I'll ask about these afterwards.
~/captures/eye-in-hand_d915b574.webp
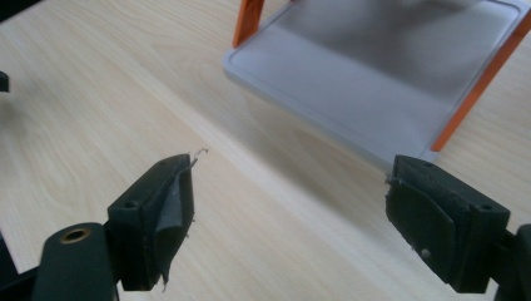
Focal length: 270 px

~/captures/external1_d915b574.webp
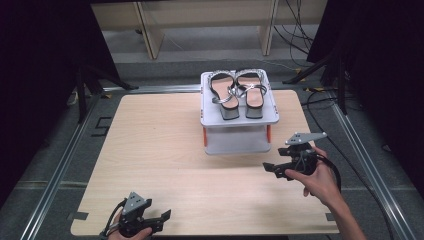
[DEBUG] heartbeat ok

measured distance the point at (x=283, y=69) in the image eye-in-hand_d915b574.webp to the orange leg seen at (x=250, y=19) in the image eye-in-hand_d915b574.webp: 8.1 centimeters
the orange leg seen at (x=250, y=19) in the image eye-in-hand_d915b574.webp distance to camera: 32.2 centimeters
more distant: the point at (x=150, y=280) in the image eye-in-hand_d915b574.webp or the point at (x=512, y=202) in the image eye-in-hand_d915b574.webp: the point at (x=512, y=202) in the image eye-in-hand_d915b574.webp
